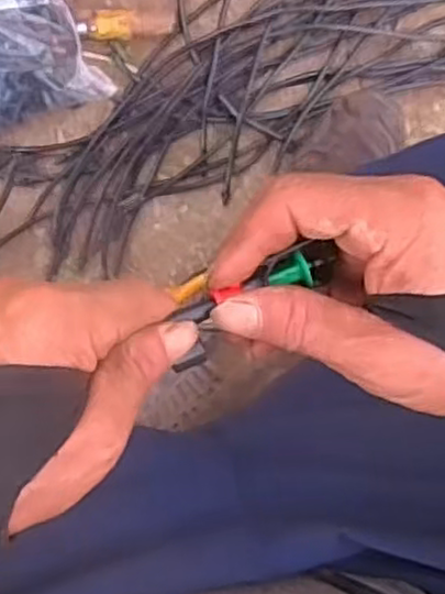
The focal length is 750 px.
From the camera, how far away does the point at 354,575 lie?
37.5 centimetres

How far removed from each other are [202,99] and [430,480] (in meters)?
0.47

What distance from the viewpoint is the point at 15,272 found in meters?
0.77

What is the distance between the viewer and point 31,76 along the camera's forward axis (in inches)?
28.27

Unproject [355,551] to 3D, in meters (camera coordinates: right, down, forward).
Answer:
(0.062, 0.124, 0.379)

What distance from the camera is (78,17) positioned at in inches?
30.07

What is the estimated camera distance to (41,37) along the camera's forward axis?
70.4 cm

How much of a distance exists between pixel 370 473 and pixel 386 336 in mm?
149

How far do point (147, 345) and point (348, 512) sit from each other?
17.2 centimetres

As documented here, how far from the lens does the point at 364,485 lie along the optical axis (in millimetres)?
392

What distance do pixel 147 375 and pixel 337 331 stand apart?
0.07 meters

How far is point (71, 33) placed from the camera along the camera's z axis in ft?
2.36

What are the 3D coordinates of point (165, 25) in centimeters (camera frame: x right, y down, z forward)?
(-6.0, -26.7, 75.3)

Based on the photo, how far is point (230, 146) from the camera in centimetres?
77.9

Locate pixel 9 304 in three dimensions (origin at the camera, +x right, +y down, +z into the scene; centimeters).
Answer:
(-6.9, 0.2, 23.3)

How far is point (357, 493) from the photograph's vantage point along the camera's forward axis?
1.282ft
